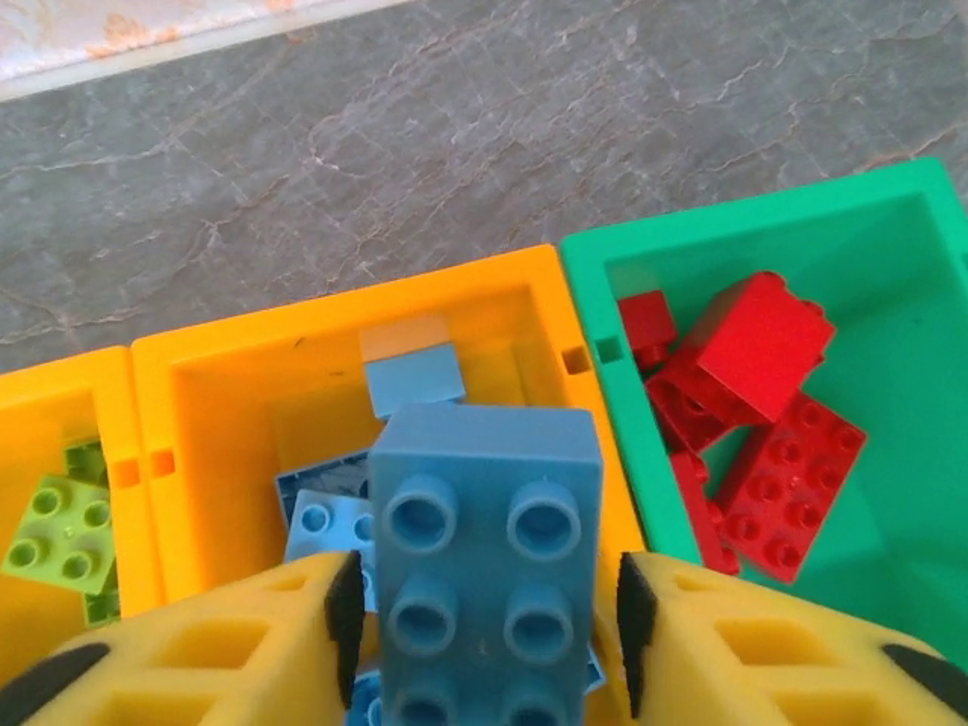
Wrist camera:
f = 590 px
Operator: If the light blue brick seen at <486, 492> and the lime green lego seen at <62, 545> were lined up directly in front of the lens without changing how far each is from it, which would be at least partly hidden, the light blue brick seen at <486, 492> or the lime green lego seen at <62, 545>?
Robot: the lime green lego
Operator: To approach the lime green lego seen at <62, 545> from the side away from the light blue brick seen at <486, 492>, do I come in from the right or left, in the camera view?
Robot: left
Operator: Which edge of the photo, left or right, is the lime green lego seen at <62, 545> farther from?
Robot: right
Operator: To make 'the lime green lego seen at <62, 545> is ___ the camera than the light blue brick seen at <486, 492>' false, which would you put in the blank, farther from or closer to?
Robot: closer to
